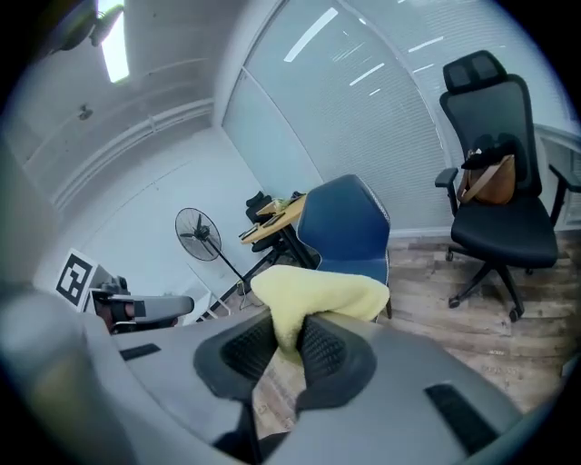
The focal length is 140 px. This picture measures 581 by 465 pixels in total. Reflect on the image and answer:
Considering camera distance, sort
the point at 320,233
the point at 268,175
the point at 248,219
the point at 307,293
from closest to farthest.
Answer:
the point at 307,293, the point at 320,233, the point at 268,175, the point at 248,219

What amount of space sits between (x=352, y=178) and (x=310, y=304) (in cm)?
55.3

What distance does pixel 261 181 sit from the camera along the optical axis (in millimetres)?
2048

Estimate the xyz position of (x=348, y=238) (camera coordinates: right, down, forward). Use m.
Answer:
(0.261, 0.000, 0.597)

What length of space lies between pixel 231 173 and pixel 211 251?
128.4 cm

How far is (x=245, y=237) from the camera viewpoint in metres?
1.025

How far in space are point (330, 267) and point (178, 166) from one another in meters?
2.455

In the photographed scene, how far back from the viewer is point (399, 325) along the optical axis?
1.875 ft

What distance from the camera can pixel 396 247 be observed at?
1053 mm

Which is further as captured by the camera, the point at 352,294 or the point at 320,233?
the point at 320,233

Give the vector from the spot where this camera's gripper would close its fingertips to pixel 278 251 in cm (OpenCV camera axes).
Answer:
(-18.0, 13.7, 190.8)

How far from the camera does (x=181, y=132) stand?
1.549 m

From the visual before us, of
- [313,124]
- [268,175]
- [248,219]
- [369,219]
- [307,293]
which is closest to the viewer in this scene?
[307,293]

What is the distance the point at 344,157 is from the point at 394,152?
1.339 feet

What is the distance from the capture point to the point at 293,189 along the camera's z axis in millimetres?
1702

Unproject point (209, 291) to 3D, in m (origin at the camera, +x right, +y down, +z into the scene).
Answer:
(-0.940, 0.618, 1.385)

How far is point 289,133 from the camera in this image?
47.29 inches

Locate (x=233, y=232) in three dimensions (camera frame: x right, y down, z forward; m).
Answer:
(-0.920, -0.088, 2.112)

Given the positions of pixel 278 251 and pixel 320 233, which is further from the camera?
pixel 278 251

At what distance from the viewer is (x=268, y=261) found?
2286 mm

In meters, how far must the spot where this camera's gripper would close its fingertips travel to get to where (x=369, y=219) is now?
0.497

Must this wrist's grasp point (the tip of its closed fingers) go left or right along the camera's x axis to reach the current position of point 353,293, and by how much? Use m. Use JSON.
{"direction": "right", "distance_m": 0.054}

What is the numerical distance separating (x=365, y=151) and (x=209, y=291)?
205.9 cm

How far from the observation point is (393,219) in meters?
1.078

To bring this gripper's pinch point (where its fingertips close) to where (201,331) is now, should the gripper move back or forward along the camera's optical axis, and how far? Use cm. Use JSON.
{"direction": "back", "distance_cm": 4.9}

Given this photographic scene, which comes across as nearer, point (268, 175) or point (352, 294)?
point (352, 294)

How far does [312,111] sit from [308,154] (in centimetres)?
41.4
